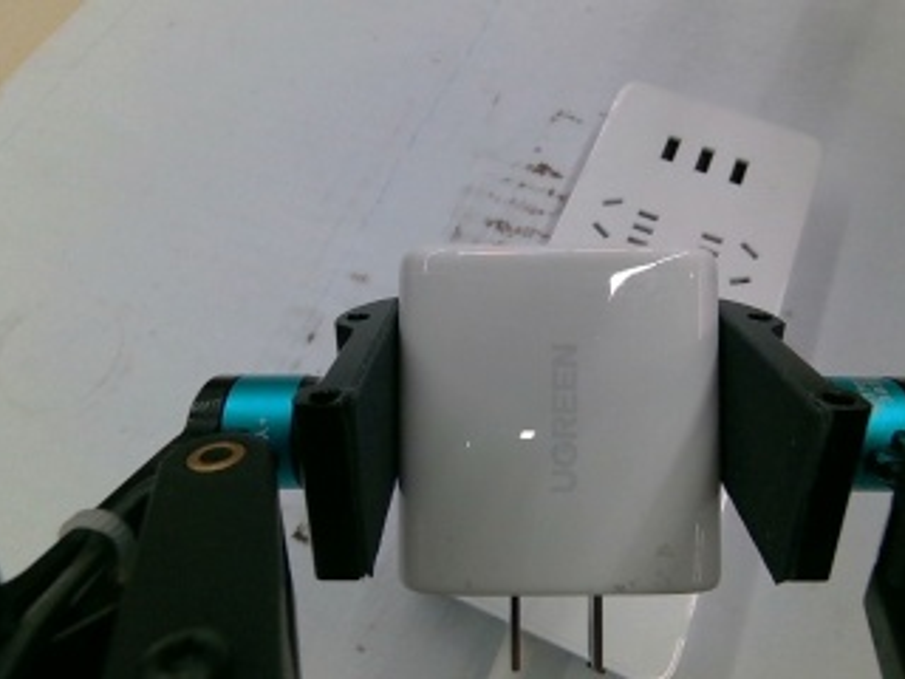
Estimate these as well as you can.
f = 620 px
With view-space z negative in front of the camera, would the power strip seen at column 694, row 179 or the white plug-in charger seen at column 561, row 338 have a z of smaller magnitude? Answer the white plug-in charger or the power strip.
the white plug-in charger
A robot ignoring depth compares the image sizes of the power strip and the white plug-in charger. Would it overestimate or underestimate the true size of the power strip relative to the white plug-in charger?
underestimate
